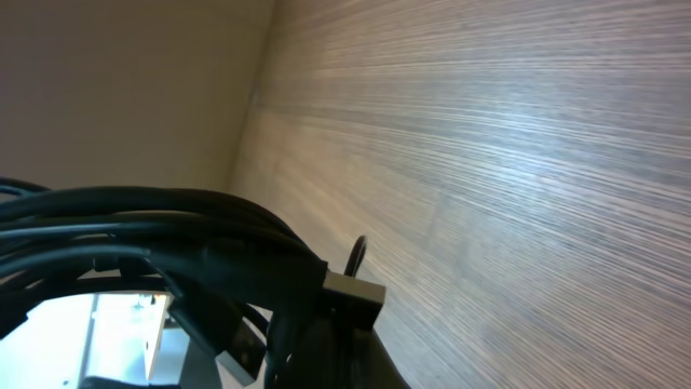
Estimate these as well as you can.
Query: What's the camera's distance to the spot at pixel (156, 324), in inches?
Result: 78.7
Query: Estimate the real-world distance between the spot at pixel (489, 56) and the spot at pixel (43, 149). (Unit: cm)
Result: 77.1
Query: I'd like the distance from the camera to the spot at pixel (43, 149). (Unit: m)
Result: 0.647
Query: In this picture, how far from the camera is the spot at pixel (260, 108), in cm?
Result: 71.8
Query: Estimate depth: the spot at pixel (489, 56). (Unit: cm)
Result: 27.4
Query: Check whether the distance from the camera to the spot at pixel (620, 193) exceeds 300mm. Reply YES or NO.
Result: NO
